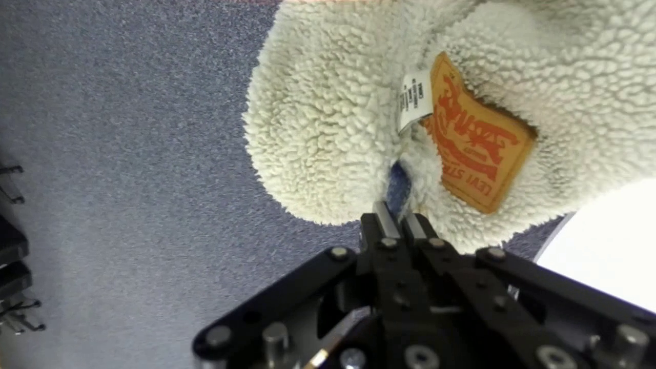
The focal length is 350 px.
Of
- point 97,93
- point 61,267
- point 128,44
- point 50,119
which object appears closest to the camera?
point 128,44

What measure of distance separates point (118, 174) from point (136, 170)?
0.204m

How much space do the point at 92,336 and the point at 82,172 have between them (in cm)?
188.2

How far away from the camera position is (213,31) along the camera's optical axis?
1.553m

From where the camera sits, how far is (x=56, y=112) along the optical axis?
7.546 ft

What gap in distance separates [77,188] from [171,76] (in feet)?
4.618

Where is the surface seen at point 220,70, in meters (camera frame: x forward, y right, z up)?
(1.613, -0.469, 0.520)

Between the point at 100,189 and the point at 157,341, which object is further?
the point at 157,341

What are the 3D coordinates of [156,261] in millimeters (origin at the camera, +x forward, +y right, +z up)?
(2424, -1151, -537)

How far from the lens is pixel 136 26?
1.737 m

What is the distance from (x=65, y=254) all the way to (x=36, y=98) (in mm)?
1385

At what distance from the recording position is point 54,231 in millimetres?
2943

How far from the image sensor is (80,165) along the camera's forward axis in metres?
2.408

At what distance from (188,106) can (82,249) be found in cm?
188.7

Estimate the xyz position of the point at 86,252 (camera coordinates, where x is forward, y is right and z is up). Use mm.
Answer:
(2827, -1903, -556)

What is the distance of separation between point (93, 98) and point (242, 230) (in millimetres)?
1203

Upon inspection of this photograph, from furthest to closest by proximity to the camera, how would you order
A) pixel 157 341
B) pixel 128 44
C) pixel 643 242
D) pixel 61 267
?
pixel 61 267 → pixel 157 341 → pixel 128 44 → pixel 643 242

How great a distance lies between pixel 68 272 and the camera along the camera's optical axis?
3.101 meters

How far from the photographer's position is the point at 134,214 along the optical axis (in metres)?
2.339

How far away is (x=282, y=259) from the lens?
6.142 ft

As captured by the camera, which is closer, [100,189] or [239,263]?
[239,263]

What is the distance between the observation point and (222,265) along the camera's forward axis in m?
2.117
